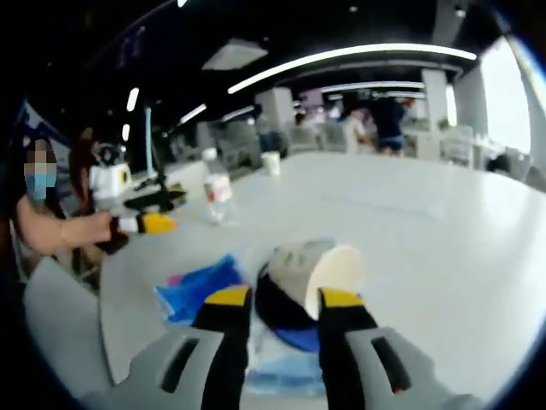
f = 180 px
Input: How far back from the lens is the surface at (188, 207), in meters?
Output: ~0.581 meters
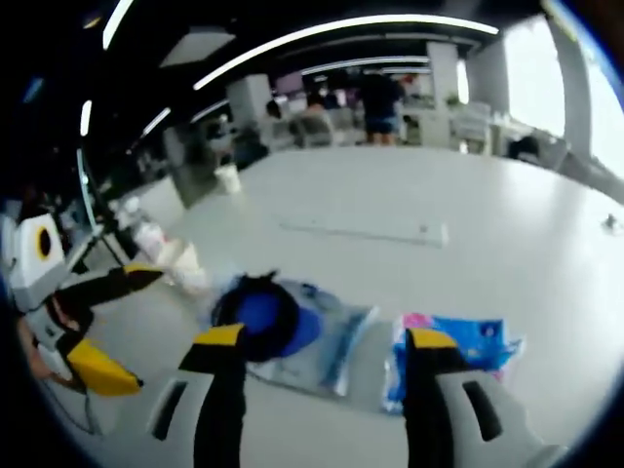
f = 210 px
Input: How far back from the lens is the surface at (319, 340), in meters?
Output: ~0.198 meters
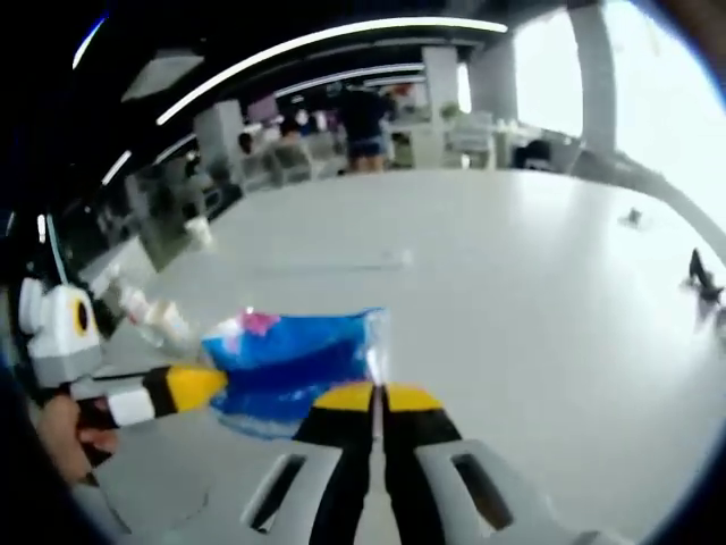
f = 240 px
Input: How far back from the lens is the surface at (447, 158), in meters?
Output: ~2.605 meters
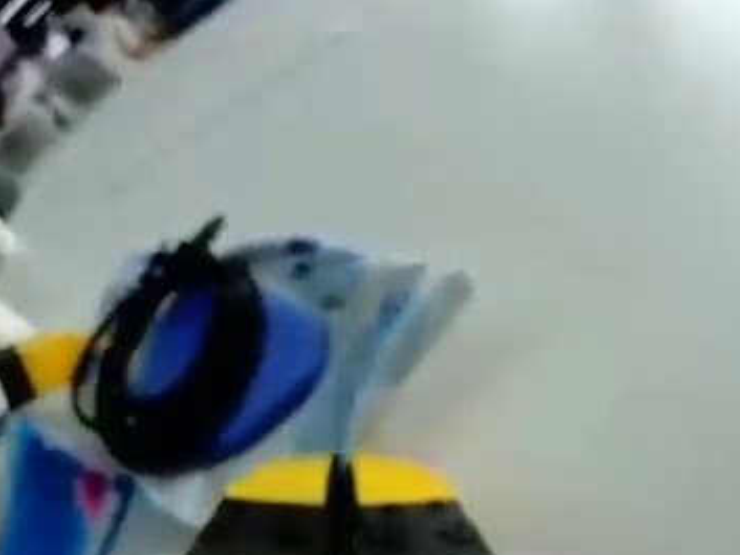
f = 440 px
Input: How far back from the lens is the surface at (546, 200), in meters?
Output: ~0.170 meters
